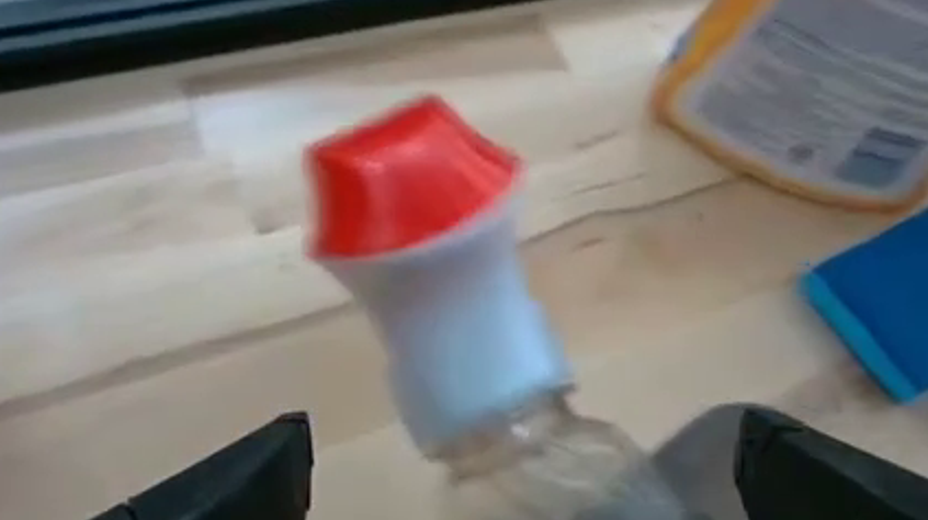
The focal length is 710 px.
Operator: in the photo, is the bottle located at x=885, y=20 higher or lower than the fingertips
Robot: higher
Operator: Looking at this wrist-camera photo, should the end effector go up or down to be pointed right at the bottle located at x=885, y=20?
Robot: up
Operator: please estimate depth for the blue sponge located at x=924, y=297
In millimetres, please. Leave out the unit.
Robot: 287
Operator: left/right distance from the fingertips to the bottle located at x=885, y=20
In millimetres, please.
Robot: 135 to the right
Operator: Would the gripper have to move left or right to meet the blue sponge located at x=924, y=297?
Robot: right
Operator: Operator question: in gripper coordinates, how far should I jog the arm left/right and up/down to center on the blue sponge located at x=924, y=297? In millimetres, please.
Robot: 177 to the right, then 35 down
